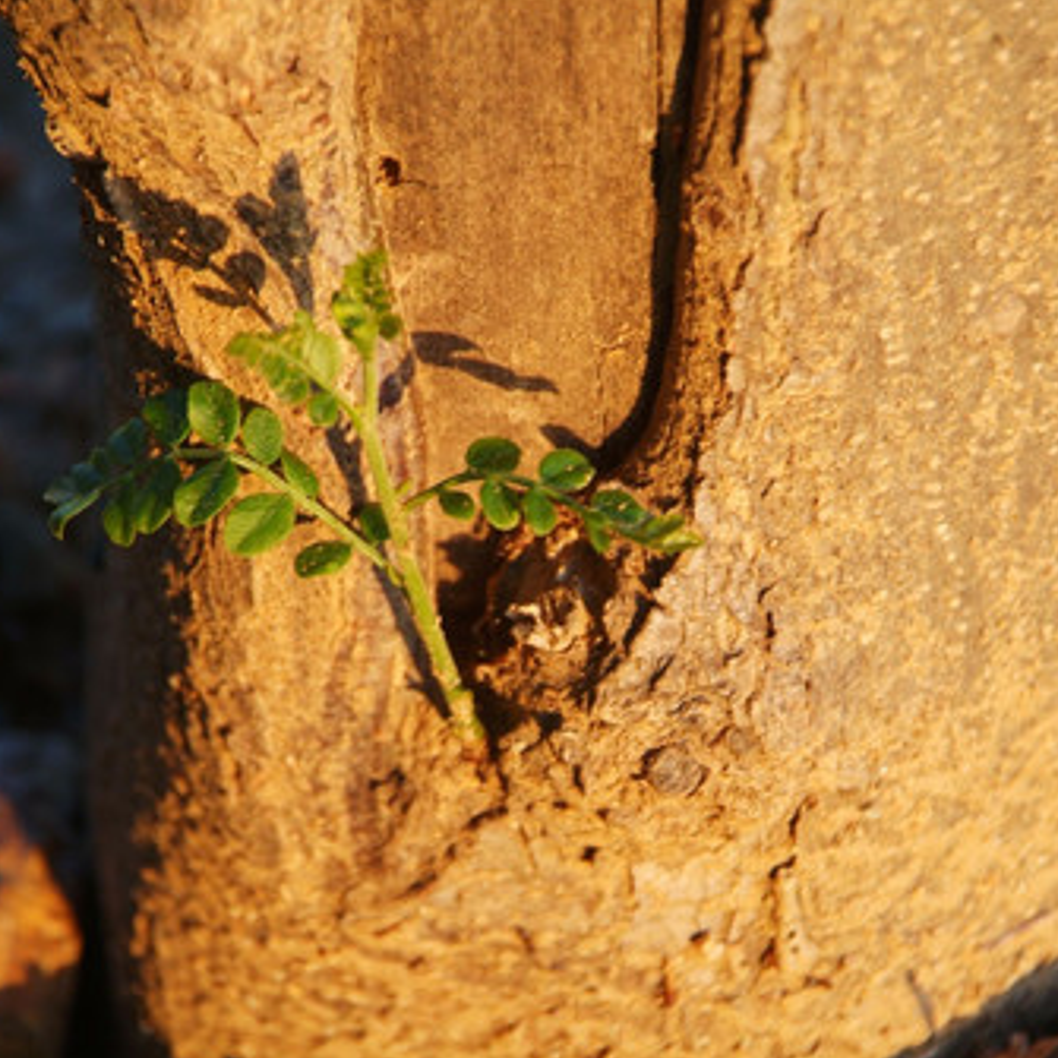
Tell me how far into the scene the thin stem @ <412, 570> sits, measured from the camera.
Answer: 37.9 cm from the camera.
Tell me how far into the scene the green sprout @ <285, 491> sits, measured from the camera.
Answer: 36.8 cm from the camera.
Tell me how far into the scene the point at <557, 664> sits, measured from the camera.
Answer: 40.2 cm from the camera.
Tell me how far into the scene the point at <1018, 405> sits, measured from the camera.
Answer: 39.2 cm from the camera.
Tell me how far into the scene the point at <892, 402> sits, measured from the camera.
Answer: 38.3 cm from the camera.
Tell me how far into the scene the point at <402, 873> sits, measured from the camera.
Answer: 43.5 cm from the camera.
